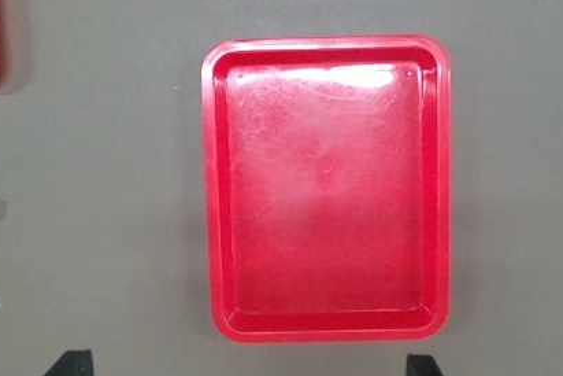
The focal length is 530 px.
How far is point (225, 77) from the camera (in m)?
0.585
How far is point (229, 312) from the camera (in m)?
0.599
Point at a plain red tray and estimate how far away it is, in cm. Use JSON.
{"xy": [328, 185], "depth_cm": 60.0}
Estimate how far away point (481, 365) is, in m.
0.619
